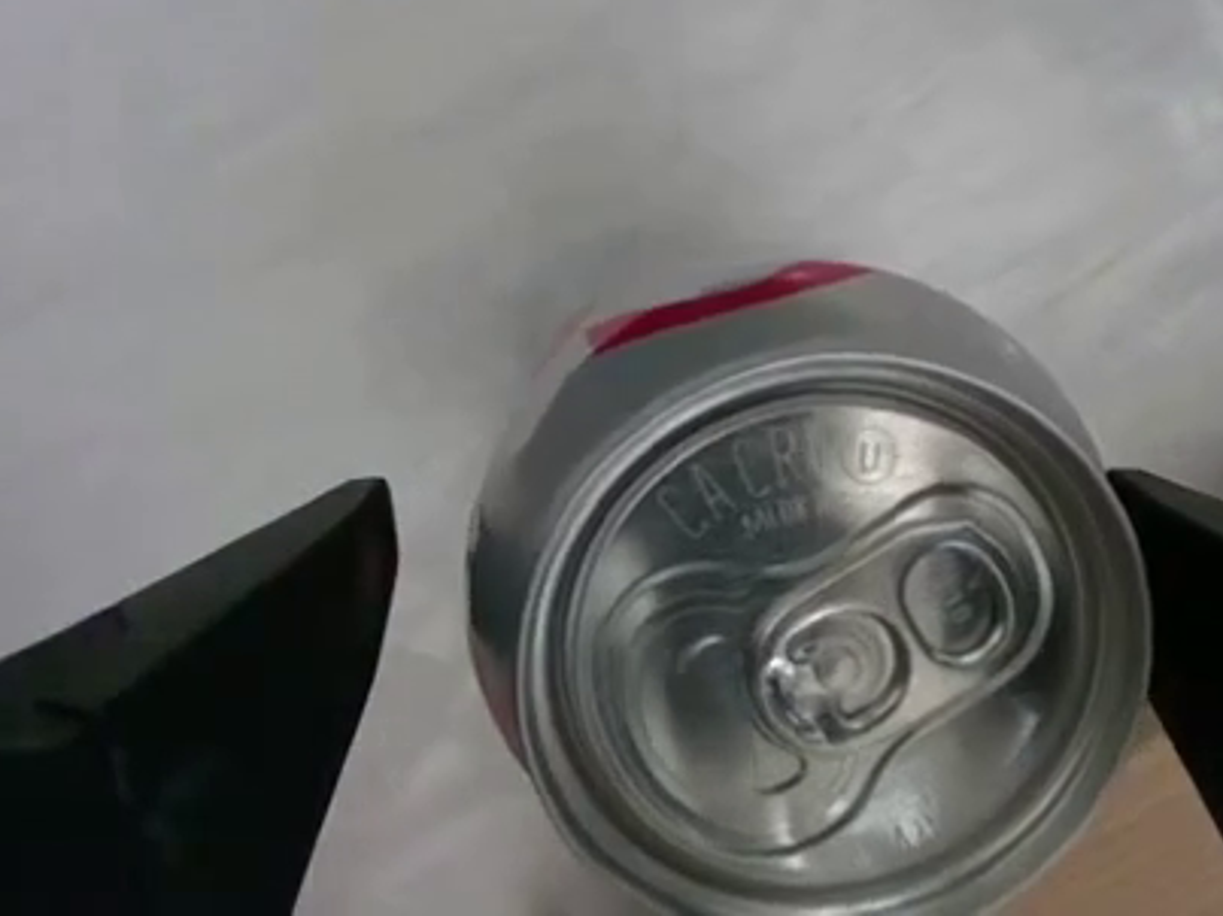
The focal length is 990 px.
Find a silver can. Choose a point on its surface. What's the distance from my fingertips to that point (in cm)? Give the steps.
Where the fingertips would meet: at (739, 540), depth ≈ 10.9 cm
Silver can: at (811, 614), depth ≈ 8.3 cm
Ahead = object depth - fingertip depth = 8.3 - 10.9 = -2.6 cm
Right of the fingertips ≈ 0.4 cm
Down from the fingertips ≈ 0.2 cm
Distance = sqrt(ahead^2 + right^2 + down^2) = sqrt((-2.6)^2 + 0.4^2 + 0.2^2) = 2.6 cm
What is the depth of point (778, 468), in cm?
8.2
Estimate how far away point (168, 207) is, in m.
0.192
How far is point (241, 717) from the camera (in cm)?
7.2
